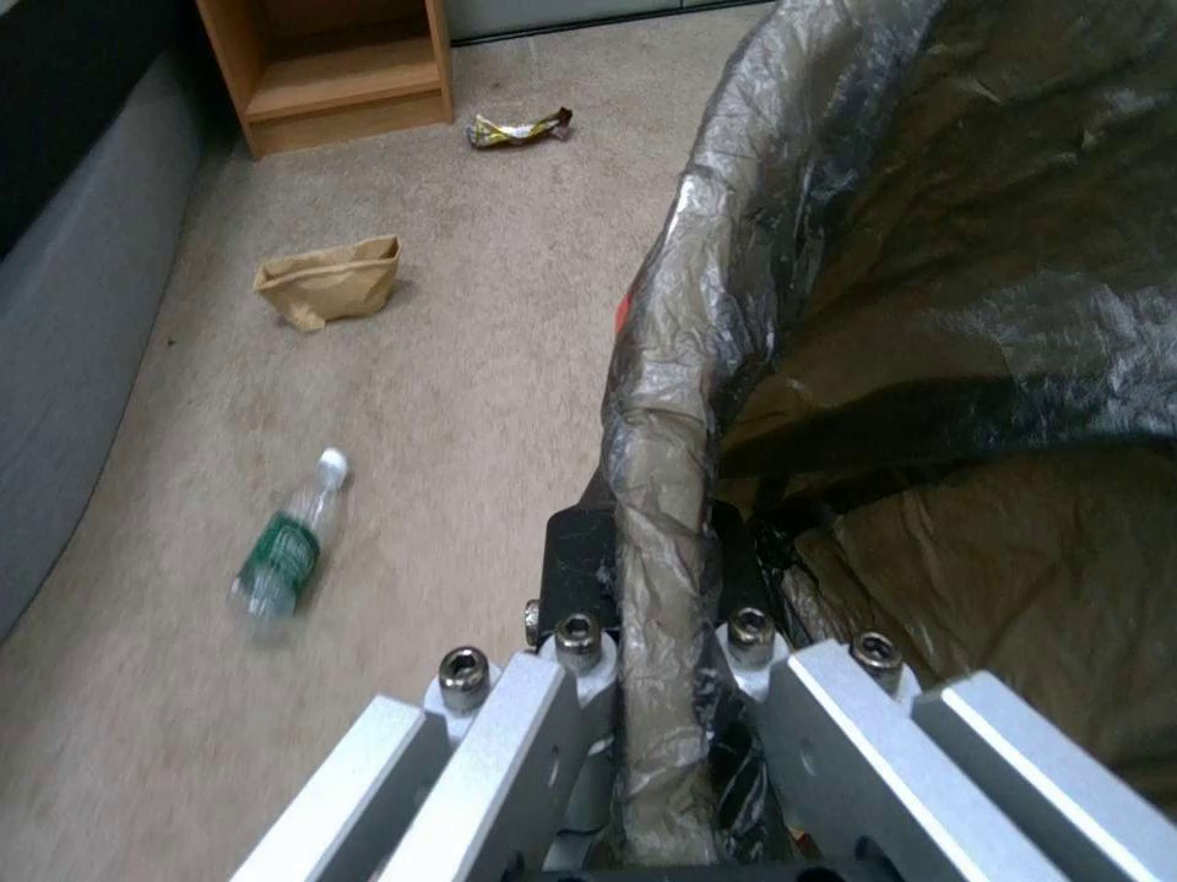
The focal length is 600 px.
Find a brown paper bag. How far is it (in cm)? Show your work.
Pixel: (332, 283)
Edge pixels: (269, 300), (395, 274)
Size in pixels = sqrt((395 - 269)**2 + (300 - 274)**2) = 129 px
True size ~ 16.7 cm
Depth = focal length * true size / size in pixels = 600 * 16.7 / 129 = 77.7 cm
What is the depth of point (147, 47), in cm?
87.8
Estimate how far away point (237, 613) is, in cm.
59.7
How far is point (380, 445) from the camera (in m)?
0.70
